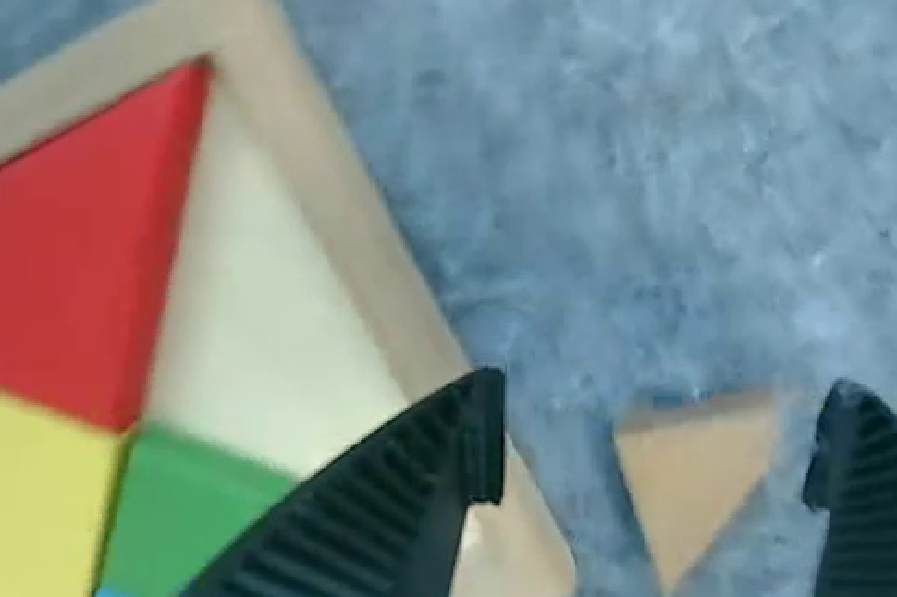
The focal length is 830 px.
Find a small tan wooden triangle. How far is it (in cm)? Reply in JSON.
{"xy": [692, 483], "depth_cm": 14.8}
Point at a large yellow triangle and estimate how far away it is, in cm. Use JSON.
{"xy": [8, 535], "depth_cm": 16.3}
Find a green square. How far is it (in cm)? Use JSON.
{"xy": [204, 503], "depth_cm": 15.5}
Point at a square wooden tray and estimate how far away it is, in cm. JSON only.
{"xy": [341, 239], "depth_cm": 13.9}
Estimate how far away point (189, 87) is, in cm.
13.3
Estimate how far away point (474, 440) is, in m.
0.11
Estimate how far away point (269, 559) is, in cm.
8.7
